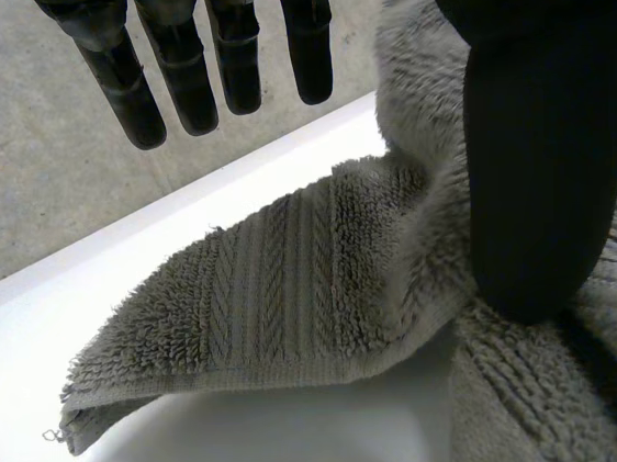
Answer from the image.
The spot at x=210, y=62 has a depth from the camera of 64.0 cm.
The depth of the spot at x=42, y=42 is 52.5 cm.
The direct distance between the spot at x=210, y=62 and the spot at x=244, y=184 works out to 27.4 cm.
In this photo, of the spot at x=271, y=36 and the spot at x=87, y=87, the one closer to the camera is the spot at x=87, y=87.
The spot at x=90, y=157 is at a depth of 56.9 cm.
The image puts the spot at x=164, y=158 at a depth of 62.1 cm.
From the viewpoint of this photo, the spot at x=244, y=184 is 47.3 cm away.
